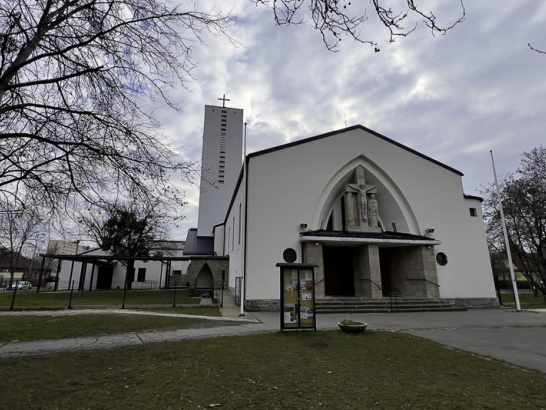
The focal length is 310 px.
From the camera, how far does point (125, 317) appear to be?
12.3 meters

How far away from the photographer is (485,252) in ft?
67.0

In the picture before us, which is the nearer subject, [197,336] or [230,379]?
[230,379]

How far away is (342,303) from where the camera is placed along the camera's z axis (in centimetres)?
1675

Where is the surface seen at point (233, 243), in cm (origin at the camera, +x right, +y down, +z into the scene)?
(-324, 318, 2570)

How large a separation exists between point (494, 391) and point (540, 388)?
34.9 inches

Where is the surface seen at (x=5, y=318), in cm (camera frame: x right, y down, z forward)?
(-953, 405, 1113)

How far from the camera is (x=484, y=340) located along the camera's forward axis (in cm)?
930

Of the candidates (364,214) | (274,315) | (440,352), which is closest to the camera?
(440,352)

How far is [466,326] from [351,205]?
31.8ft

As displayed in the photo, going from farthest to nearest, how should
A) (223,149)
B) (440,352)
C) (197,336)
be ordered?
1. (223,149)
2. (197,336)
3. (440,352)

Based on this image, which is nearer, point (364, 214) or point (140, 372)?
point (140, 372)

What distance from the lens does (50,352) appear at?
23.0 ft

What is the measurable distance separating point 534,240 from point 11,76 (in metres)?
36.4

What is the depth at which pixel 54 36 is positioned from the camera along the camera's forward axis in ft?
16.6

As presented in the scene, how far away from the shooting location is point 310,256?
686 inches

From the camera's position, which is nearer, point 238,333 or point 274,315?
point 238,333

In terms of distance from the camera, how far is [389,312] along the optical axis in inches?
658

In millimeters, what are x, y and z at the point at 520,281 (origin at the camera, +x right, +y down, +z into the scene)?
(40982, 12740, 52642)

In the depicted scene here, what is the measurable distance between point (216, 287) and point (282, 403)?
32.1 m

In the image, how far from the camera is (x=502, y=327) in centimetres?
1189

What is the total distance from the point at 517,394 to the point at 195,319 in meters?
10.4

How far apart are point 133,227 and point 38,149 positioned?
2919 cm
